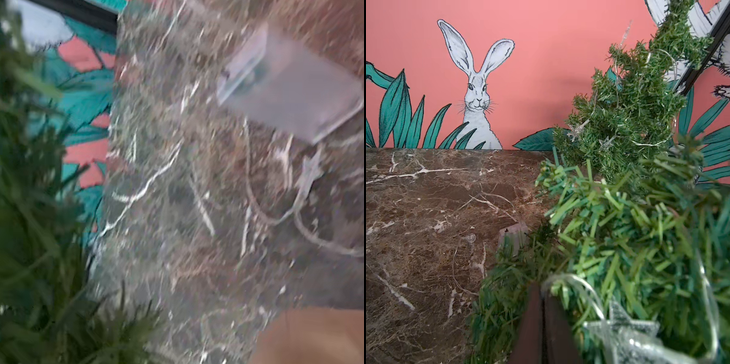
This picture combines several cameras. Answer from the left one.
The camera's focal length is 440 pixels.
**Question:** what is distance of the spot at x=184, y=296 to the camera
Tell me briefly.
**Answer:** The z-distance from the camera to the spot at x=184, y=296 is 44.6 centimeters.

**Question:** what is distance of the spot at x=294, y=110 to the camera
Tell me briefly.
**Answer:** The z-distance from the camera to the spot at x=294, y=110 is 26.7 centimeters.

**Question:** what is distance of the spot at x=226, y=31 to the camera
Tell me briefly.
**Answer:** The z-distance from the camera to the spot at x=226, y=31 is 45.0 centimeters.

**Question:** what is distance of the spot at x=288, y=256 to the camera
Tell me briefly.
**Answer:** The z-distance from the camera to the spot at x=288, y=256 is 30.2 centimeters.

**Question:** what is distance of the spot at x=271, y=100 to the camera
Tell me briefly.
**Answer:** The z-distance from the camera to the spot at x=271, y=100 is 26.1 centimeters.

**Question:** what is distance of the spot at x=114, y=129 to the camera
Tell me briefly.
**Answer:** The z-distance from the camera to the spot at x=114, y=129 is 75.6 centimeters.

